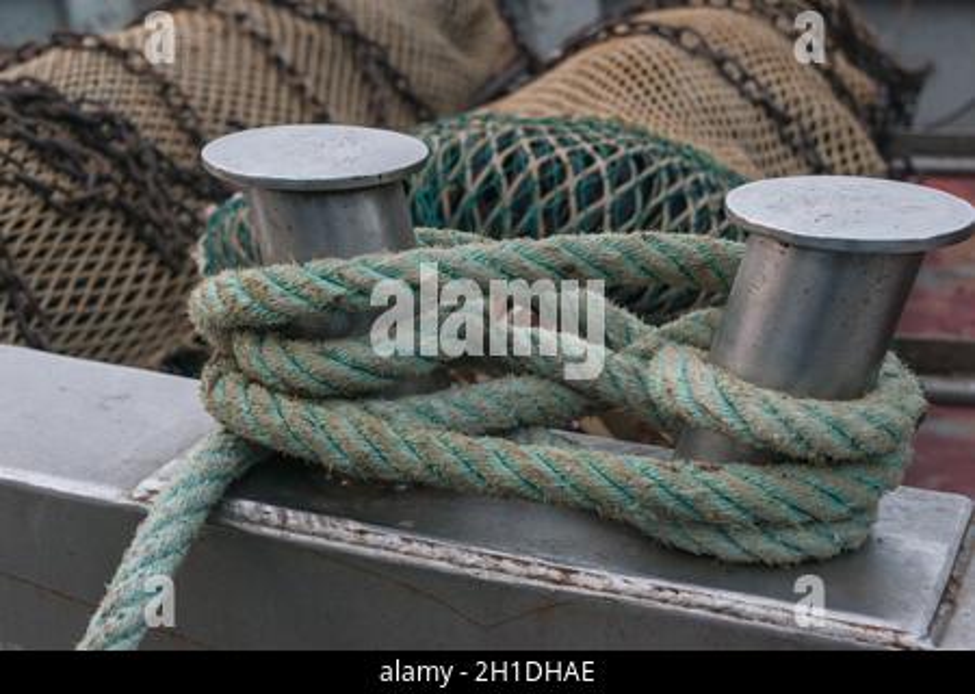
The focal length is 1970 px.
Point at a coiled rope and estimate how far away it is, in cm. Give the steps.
Pixel: (523, 406)
Opposite edges: (204, 400), (913, 426)
Span in pixels = √((913 − 204)² + (426 − 400)²) = 709 px
Real span ≈ 60.0 cm
Depth = focal length × real span ÷ span in pixels = 1970 × 60.0 ÷ 709 = 166.7 cm
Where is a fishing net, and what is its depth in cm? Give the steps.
Pixel: (542, 191)
Opposite edges: (209, 222), (742, 178)
Span in pixels = √((742 − 209)² + (222 − 178)²) = 535 px
Real span ≈ 65.3 cm
Depth = focal length × real span ÷ span in pixels = 1970 × 65.3 ÷ 535 = 240.5 cm
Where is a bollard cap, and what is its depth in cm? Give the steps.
Pixel: (315, 157)
Opposite edges: (204, 159), (427, 155)
Span in pixels = √((427 − 204)² + (159 − 155)²) = 223 px
Real span ≈ 19.3 cm
Depth = focal length × real span ÷ span in pixels = 1970 × 19.3 ÷ 223 = 170.5 cm
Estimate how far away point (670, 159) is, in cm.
242.9
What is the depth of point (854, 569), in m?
1.61
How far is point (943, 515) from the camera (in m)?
1.69
